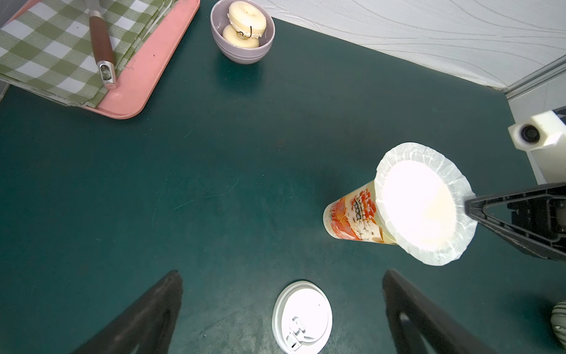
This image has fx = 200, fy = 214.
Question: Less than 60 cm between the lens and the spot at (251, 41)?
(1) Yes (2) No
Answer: 1

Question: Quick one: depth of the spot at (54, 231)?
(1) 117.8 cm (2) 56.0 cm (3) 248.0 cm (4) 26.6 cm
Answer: 4

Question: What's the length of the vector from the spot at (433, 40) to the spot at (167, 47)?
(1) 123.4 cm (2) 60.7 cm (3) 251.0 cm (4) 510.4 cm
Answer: 2

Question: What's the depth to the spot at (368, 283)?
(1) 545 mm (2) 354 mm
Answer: 2

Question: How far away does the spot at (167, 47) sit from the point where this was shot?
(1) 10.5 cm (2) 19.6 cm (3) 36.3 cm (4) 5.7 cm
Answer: 3

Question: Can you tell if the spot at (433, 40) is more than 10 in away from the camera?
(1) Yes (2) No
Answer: 1

